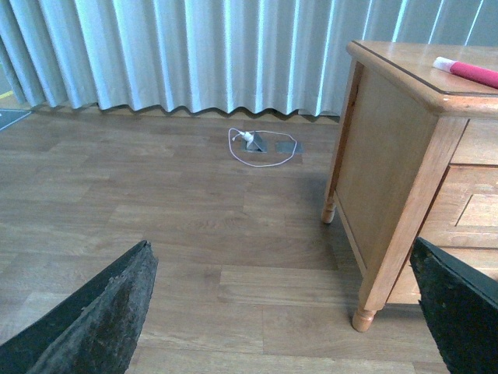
> Would the pink marker located at <485, 73> remain out ahead of the end effector after it moves 24in forward?
A) Yes
B) No
B) No
> Please state the horizontal and vertical adjustment that aligns the gripper's axis with the pink marker located at <485, 73>.
A) left: 11in, then up: 0in
B) right: 11in, then up: 0in
B) right: 11in, then up: 0in
> Left/right offset of the drawer located at <478, 147> with respect to the end effector?
A) left: 11in
B) right: 11in
B) right: 11in
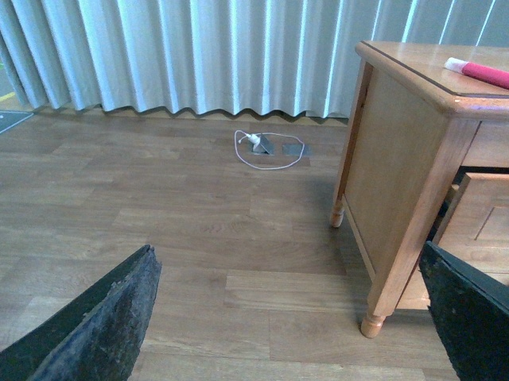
> Would the pink marker located at <488, 75> remain out ahead of the end effector after it moves 20in forward?
A) No
B) Yes
A) No
> Left/right offset of the wooden nightstand located at <426, 121> with respect to the end effector?
A) right: 9in
B) left: 9in
A) right: 9in
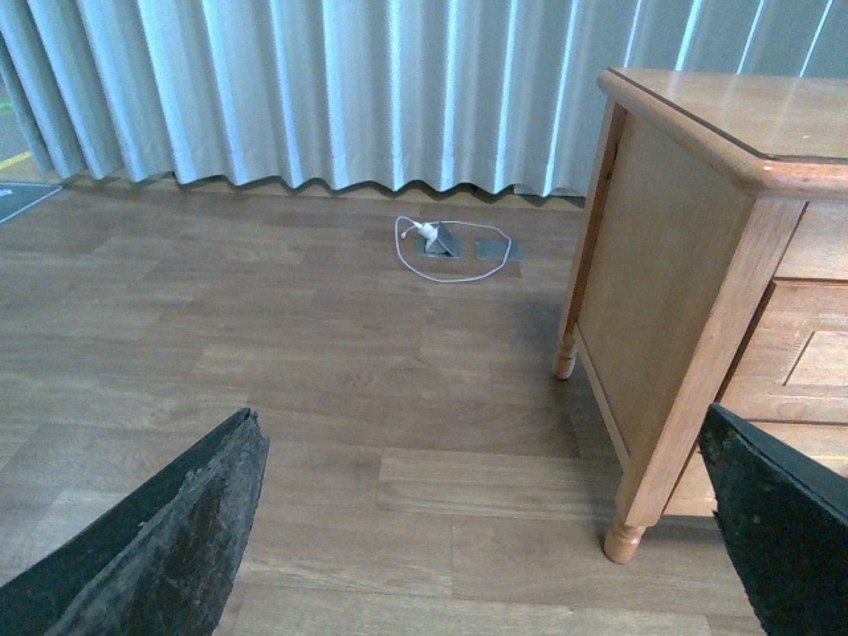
> Would the wooden nightstand located at <708, 290> remain out ahead of the end effector after it moves 5in forward?
A) No
B) Yes
B) Yes
> Left/right offset of the wooden nightstand located at <708, 290> with respect to the end effector?
A) left: 9in
B) right: 9in
B) right: 9in
